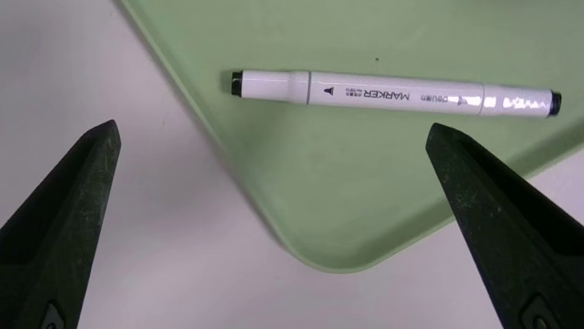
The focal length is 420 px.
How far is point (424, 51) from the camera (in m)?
0.200
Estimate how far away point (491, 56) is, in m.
0.198
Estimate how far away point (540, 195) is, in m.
0.088
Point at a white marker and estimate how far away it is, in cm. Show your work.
Location: (395, 93)
Endpoints: (231, 82), (561, 104)
Size in the image = √((561 − 231)² + (104 − 82)²) = 331 px
Actual size ≈ 15.1 cm
Depth = focal length × actual size ÷ size in the image = 420 × 15.1 ÷ 331 = 19.2 cm
